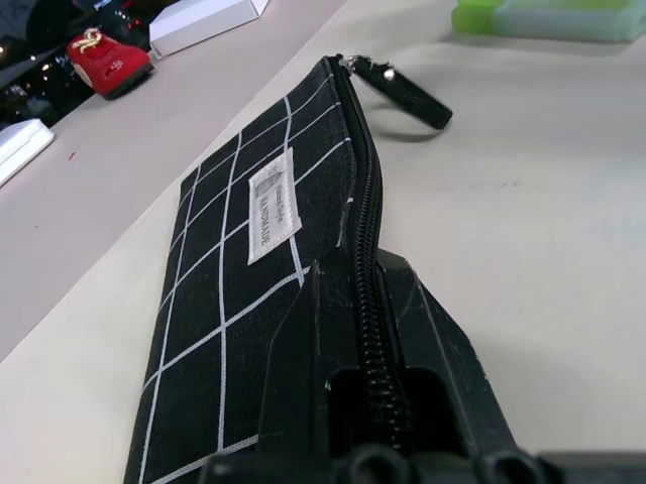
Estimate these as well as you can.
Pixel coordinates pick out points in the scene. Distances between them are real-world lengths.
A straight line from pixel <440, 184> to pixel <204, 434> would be 130 mm long.
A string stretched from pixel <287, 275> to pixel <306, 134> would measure 73 mm.
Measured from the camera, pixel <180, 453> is 117 mm away.
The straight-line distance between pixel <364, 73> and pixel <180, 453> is 177 mm.
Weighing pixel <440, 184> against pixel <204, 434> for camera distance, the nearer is pixel <204, 434>.
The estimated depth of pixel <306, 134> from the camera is 171 mm.
